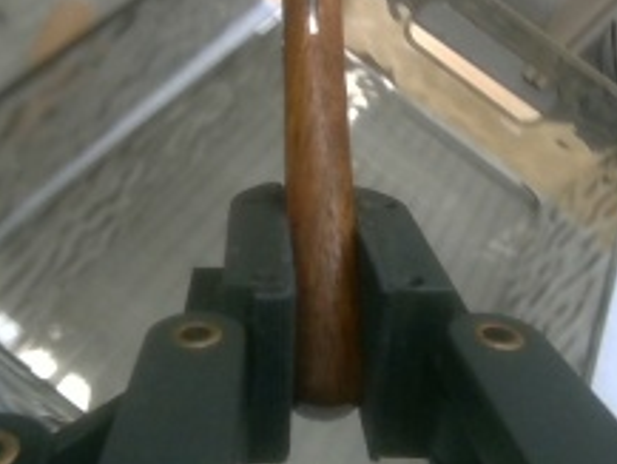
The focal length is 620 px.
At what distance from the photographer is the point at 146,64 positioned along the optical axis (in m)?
0.244

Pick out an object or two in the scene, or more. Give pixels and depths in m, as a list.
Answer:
- brown handle (317, 138): 0.093 m

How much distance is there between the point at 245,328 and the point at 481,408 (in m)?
0.027

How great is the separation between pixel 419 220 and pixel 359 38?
0.109m

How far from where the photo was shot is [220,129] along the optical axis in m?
0.283

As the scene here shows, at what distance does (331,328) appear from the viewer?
8.5 centimetres

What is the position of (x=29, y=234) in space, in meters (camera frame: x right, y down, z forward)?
(-0.104, 0.001, 0.224)

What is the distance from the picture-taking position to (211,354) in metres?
0.066

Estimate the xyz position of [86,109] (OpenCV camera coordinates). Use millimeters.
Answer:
(-82, -45, 219)

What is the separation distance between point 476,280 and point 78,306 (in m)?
0.184

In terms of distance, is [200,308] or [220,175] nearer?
[200,308]

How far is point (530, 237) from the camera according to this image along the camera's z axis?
325mm

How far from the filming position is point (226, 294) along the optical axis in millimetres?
76

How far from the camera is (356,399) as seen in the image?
84 millimetres

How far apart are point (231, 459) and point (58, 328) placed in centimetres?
18.1

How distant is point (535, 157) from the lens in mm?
335

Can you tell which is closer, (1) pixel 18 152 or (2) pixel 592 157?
(1) pixel 18 152

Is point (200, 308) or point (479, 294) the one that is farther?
point (479, 294)
